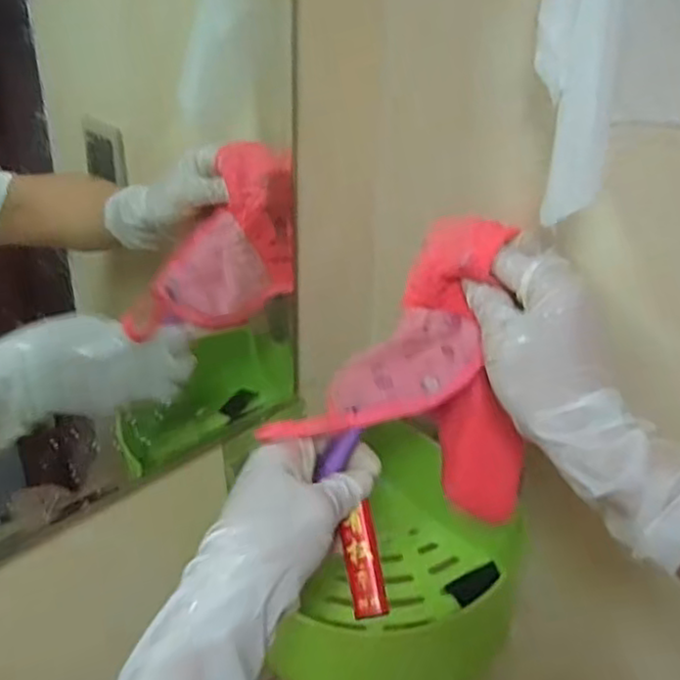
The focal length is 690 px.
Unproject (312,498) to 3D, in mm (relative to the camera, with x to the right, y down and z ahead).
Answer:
(-15, 78, 359)

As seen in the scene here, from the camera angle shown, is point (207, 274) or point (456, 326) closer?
point (456, 326)

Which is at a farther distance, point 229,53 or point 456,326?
point 229,53

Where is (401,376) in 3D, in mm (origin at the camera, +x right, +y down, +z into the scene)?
(35, 20, 404)

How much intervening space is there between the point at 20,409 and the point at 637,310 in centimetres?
39.7

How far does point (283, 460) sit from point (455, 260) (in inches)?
5.69

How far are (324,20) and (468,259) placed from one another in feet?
0.60

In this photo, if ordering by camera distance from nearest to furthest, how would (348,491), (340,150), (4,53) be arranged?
(348,491), (340,150), (4,53)

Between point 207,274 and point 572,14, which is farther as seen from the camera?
point 207,274

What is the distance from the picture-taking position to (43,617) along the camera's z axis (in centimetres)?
45.5

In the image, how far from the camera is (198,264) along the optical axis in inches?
20.76

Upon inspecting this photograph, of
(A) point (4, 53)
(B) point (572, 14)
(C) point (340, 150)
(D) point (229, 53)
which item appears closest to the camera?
(B) point (572, 14)

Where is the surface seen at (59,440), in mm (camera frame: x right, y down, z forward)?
(-213, 75, 521)

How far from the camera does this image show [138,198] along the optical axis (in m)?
0.59

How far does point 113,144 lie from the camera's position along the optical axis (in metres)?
0.76

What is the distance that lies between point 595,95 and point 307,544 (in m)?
0.25

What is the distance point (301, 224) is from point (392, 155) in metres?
0.08

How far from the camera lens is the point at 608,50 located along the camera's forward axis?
12.40 inches

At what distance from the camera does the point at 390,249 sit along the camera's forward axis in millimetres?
469

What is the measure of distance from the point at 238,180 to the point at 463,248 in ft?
0.69

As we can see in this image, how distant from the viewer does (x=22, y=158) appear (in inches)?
56.60

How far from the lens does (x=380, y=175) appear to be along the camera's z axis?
460 millimetres

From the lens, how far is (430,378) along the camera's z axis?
0.40 metres
